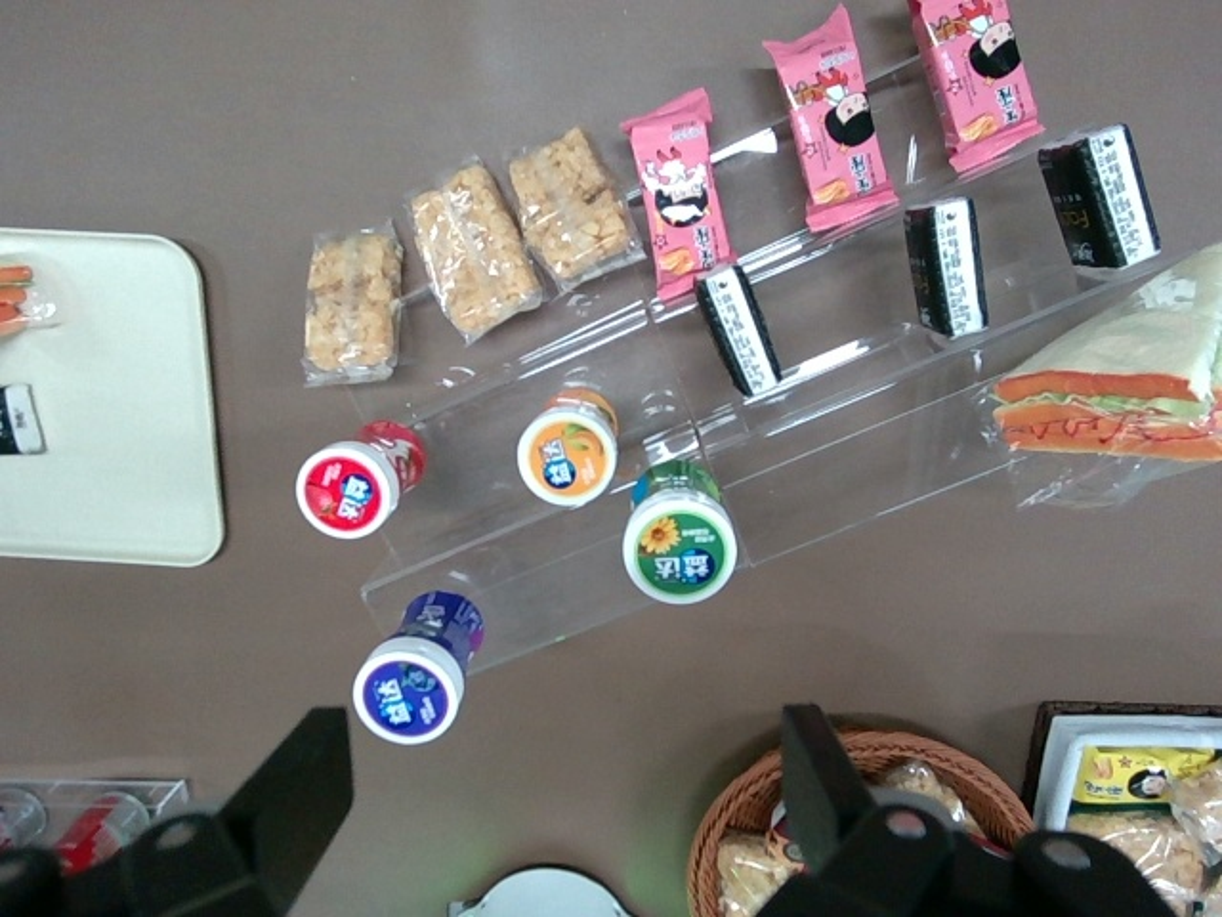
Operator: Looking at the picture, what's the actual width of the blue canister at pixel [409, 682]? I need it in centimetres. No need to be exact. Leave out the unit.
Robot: 5
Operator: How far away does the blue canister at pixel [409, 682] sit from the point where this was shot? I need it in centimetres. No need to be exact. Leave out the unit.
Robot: 38
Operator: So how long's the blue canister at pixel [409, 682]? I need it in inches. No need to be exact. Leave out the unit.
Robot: 4
